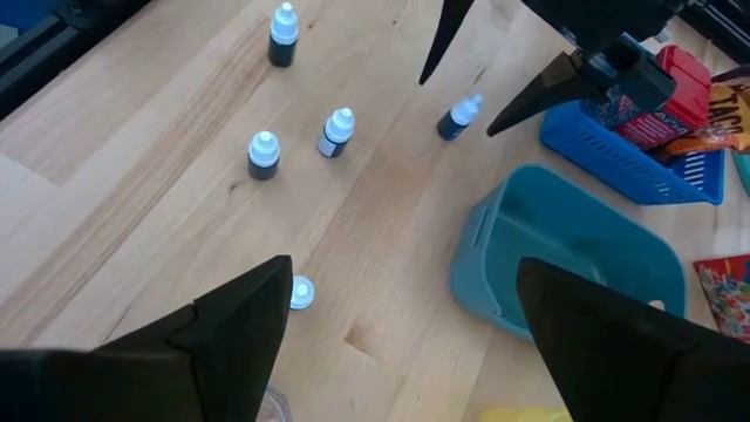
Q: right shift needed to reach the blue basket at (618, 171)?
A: Yep
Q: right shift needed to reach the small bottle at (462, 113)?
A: Yep
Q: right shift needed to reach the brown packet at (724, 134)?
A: Yep
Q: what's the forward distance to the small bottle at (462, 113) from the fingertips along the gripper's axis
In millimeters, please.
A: Roughly 190 mm
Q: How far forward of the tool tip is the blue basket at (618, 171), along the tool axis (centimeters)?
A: Roughly 21.6 cm
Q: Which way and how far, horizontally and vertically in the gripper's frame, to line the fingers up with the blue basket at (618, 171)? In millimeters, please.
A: Right by 197 mm, down by 28 mm
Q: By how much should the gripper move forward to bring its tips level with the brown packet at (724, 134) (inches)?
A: Roughly 8.5 in
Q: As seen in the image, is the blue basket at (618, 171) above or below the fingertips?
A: Above
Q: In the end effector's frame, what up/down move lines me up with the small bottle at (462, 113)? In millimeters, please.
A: Up by 23 mm
